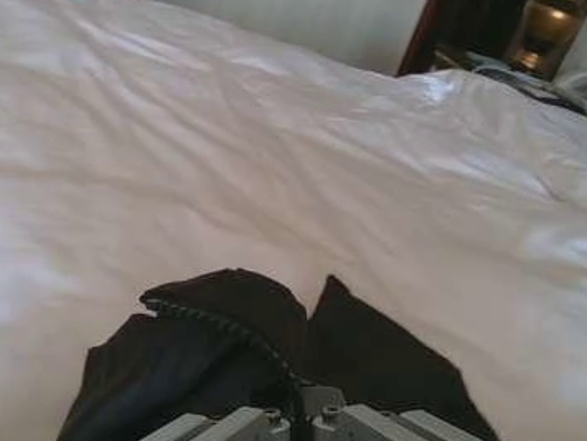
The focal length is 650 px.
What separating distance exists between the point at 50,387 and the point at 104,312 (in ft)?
0.283

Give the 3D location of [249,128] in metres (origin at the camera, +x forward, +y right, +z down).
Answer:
(0.957, -0.065, -0.134)

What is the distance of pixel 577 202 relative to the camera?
46.66 inches

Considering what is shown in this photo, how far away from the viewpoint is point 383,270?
705mm

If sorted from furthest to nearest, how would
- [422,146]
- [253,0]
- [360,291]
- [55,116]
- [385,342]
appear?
[253,0]
[422,146]
[55,116]
[360,291]
[385,342]

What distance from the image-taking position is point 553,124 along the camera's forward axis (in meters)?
1.453

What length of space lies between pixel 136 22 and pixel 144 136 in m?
0.570

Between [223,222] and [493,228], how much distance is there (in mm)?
455

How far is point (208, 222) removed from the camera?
64.3 cm

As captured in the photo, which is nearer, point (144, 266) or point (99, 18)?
point (144, 266)

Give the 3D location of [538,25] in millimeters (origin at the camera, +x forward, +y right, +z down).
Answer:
(2512, 911, -725)

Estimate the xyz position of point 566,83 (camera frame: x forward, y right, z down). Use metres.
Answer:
(2.337, 0.946, -0.474)

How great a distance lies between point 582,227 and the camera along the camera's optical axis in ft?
3.400

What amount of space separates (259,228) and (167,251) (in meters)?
0.127

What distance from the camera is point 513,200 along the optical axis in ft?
3.506

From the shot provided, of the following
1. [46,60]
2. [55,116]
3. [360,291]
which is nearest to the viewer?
[360,291]

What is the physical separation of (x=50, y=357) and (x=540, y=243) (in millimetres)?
717

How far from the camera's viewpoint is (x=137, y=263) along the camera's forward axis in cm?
54.8

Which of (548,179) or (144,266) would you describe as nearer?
(144,266)

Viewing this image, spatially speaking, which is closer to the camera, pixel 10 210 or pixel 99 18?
pixel 10 210

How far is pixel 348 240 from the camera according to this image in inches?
28.95

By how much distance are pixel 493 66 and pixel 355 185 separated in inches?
68.56

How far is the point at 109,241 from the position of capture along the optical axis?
55.8 centimetres
